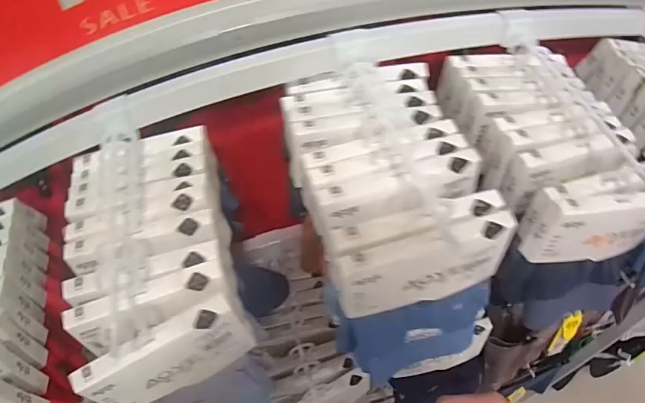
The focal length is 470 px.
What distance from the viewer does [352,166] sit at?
0.331 meters

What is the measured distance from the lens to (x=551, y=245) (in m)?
0.313

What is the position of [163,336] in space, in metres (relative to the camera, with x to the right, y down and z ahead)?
(-0.100, 0.078, 0.268)

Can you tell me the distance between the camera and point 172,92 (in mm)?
343

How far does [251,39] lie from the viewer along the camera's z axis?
0.378 metres

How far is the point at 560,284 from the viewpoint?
0.344 m

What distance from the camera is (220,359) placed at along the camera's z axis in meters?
0.310

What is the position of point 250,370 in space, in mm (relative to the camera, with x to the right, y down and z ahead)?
(-59, 128, 345)

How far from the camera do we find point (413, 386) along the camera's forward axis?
55.2 centimetres

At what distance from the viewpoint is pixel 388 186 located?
323 mm

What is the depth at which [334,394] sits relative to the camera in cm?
47.9
